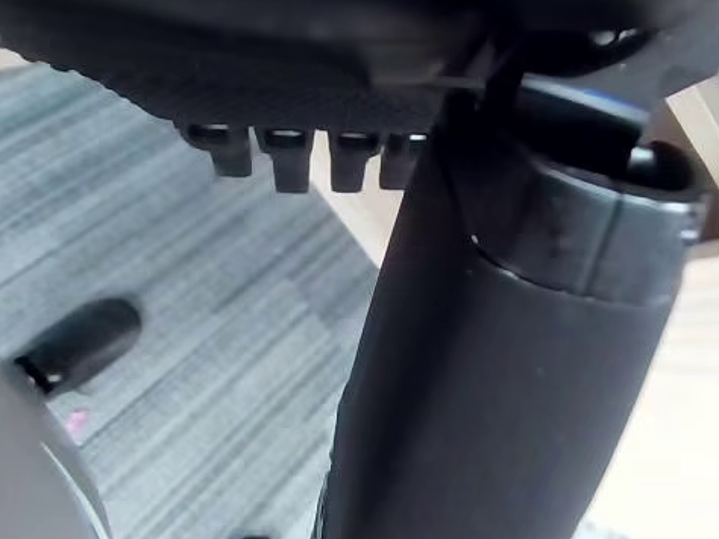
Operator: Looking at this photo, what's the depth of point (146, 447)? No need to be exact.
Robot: Roughly 514mm from the viewpoint.
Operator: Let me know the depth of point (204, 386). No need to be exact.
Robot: Looks like 548mm.
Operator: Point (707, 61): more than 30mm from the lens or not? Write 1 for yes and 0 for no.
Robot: 1
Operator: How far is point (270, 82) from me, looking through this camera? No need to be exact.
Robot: The camera is 60mm from point (270, 82).
